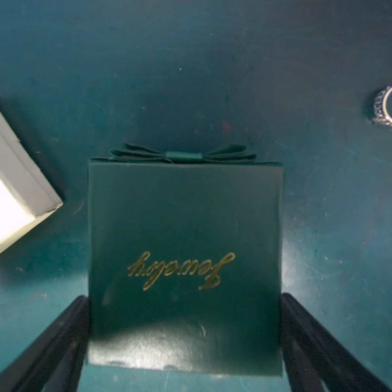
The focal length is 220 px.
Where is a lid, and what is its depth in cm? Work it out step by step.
Location: (184, 237)
Edges: (90, 261), (281, 262)
Span in pixels = sqrt((281 - 90)^2 + (262 - 261)^2) = 191 px
Real span: about 7.9 cm
Depth = focal length * real span / span in pixels = 220 * 7.9 / 191 = 9.1 cm
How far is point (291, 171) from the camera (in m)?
0.139
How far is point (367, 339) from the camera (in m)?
0.147
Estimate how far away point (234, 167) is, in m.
0.091
